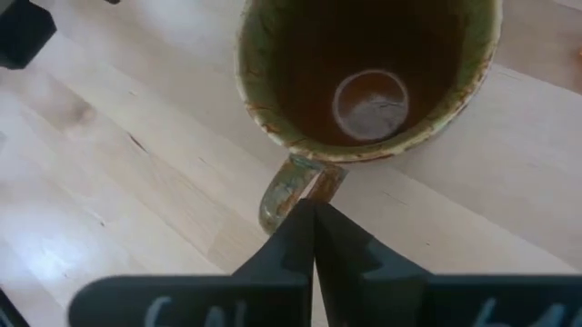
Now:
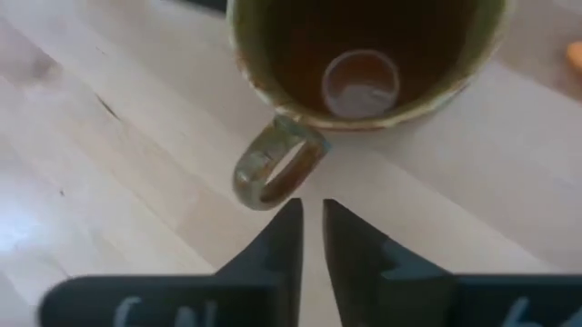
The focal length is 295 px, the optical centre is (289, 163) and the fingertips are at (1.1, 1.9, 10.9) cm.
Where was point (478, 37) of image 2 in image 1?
[472, 56]
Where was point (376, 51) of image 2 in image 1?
[383, 71]
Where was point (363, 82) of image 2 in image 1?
[372, 98]
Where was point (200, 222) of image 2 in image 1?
[229, 246]
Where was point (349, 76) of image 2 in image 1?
[358, 95]
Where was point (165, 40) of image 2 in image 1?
[188, 77]
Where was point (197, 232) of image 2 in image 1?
[227, 256]
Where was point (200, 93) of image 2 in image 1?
[223, 124]
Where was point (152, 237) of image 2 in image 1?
[184, 262]
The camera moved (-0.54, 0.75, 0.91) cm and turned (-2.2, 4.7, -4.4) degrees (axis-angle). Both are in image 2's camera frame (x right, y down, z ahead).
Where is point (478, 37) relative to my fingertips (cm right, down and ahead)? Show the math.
In image 1: (472, 56)
Lens distortion: small
Corrected for the turn = (472, 56) rotated by (2.2, -4.7, 4.4) degrees = (450, 61)
Shift in x = 450 − 478 = -28 px
Pixels from centre = 450 − 289 = 161 px
Depth = (focal length × move right − pixels from centre × move ahead) ÷ shift = (295 × (-0.54) − 161 × 0.91) ÷ (-28) = (-159.3 − 146.51) ÷ (-28) = -305.81 ÷ (-28) = 10.9 cm
Right of the camera = (x − centre x) × depth ÷ focal length = (478 − 289) × 10.9 ÷ 295 = 7.0 cm
Down from the camera = (y − centre y) × depth ÷ focal length = (37 − 163) × 10.9 ÷ 295 = -4.7 cm
Offset = (right, down, depth) − fingertips = (7.0, -4.7, 10.9) − (1.1, 1.9, 10.9) = (5.9, -6.6, 0.0) cm
Between the fingers? no
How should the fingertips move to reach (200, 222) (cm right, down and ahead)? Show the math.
In image 1: (229, 246)
Lens distortion: small
Corrected for the turn = (229, 246) rotated by (2.2, -4.7, 4.4) degrees = (198, 230)
Shift in y = 230 − 222 = 8 px, too small to triangulate
Depth by eye ≈ 25.0 cm
Right of the camera = (x − centre x) × depth ÷ focal length = (200 − 289) × 25.0 ÷ 295 = -7.5 cm
Down from the camera = (y − centre y) × depth ÷ focal length = (222 − 163) × 25.0 ÷ 295 = 5.0 cm
Offset = (right, down, depth) − fingertips = (-7.5, 5.0, 25.0) − (1.1, 1.9, 10.9) = (-8.6, 3.1, 14.1) cm
Between the fingers? no
